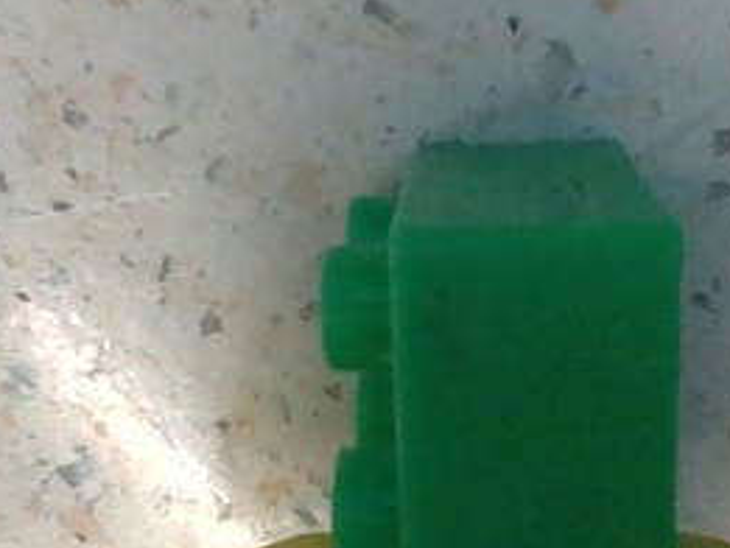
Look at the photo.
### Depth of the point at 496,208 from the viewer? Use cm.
Estimated at 7.6 cm.

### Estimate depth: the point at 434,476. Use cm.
It's about 7.6 cm away.

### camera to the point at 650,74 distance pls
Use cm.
Depth: 9.6 cm.

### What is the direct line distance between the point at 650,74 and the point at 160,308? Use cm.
About 5.1 cm, straight-line.

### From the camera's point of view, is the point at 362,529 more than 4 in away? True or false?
False.

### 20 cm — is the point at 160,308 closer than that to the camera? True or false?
True.

